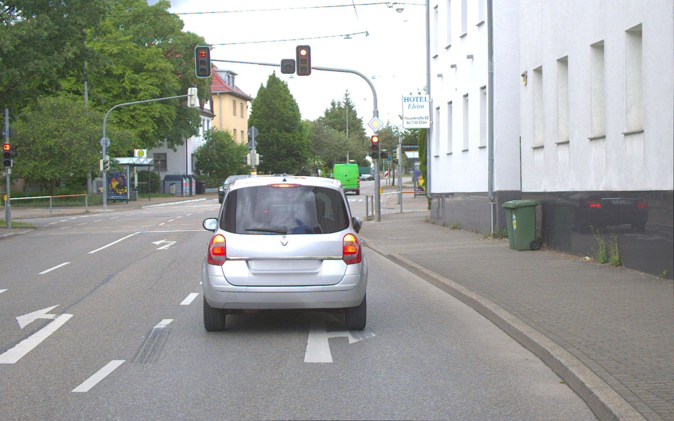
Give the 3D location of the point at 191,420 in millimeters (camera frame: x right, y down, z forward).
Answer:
(-925, 1377, 7790)

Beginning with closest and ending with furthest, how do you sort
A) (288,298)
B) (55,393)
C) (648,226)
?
(55,393) → (288,298) → (648,226)

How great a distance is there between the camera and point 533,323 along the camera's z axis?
12.1m

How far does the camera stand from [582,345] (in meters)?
10.4

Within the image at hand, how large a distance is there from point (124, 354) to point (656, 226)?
28.5ft

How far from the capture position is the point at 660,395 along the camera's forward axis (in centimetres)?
813

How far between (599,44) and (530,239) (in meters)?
4.52

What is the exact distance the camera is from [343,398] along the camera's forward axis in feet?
28.3

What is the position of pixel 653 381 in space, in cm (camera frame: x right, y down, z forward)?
(231, 126, 873)

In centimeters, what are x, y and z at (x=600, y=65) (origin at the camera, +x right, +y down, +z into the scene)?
(425, -224, 1928)

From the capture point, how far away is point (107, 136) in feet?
226

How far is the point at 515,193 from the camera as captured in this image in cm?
2715

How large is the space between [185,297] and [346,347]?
521cm

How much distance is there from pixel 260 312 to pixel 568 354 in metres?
3.04

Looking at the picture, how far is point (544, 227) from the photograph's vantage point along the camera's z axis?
22360 millimetres

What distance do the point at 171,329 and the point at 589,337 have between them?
433 centimetres

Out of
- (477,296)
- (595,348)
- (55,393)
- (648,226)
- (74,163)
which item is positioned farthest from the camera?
(74,163)

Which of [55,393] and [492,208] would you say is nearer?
[55,393]

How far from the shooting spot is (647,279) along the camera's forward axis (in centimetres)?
1633

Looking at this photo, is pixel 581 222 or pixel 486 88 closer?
pixel 581 222

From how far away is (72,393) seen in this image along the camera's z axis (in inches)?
345

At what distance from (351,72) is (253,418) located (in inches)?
1348
